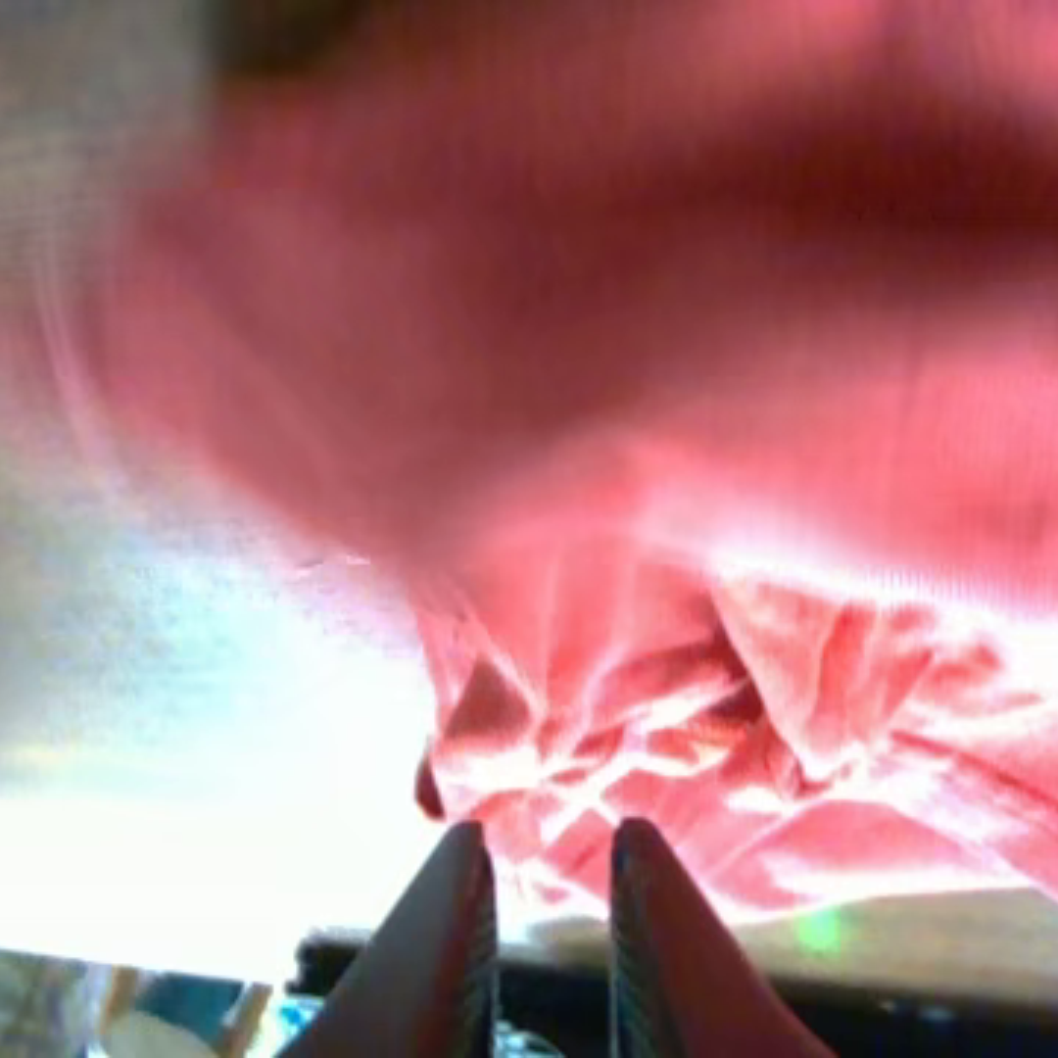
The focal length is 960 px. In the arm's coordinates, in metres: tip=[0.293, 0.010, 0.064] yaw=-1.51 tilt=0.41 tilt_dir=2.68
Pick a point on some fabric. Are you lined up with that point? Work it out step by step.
Fabric: at (521, 351)
Going straight down, the gripper lands at: (660, 409)
Offset right in the image ≈ -0.022 m
Offset up in the image ≈ 0.008 m
Image right, in the arm's axes = (cos(yaw), sin(yaw)) = (cos(-1.51), sin(-1.51)) = (0.061, -0.998)
Image up, in the arm's axes = (-sin(yaw), cos(yaw)) = (0.998, 0.061)
Move = offset right * image right + offset up * image up = -0.022 * (0.061, -0.998) + 0.008 * (0.998, 0.061) = (0.007, 0.022) m
Target = tip + move = (0.293, 0.010) + (0.007, 0.022) = (0.300, 0.032) m
Distance to move = sqrt(0.007^2 + 0.022^2) = 0.023 m
Lined up (within 0.02 m)? 0.023 >= 0.02, so no
